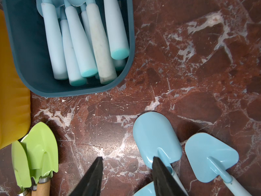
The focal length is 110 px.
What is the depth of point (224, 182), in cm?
18.6
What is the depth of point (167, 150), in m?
0.182
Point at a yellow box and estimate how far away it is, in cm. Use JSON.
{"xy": [11, 101], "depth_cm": 19.0}
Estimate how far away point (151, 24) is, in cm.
18.1
